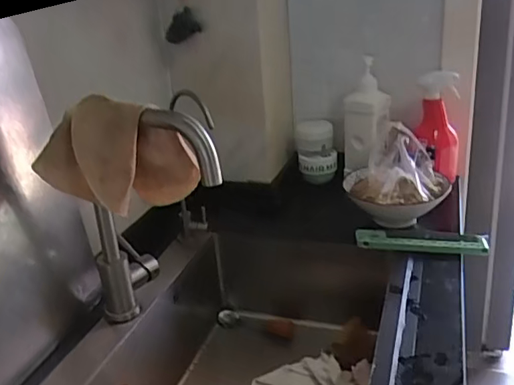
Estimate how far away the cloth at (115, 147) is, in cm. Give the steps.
Endpoints: (56, 127), (197, 185)
Actual span ~ 18.8 cm
Span in pixels = sqrt((197 - 56)**2 + (185 - 127)**2) = 152 px
Focal length ~ 540 px
Distance = focal length * actual span / span in pixels = 540 * 18.8 / 152 = 66.8 cm
